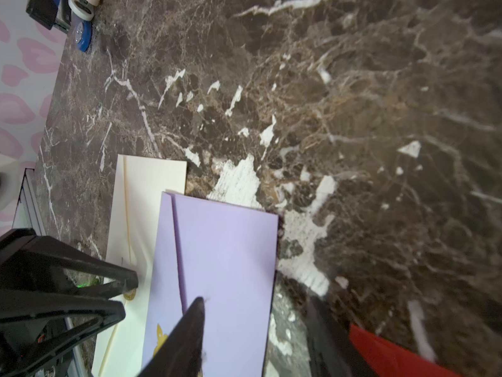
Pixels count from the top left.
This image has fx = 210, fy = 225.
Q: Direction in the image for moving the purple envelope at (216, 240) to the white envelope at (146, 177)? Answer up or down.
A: Up
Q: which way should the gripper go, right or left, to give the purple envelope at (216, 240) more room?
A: Right
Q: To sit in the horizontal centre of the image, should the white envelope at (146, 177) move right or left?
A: Right
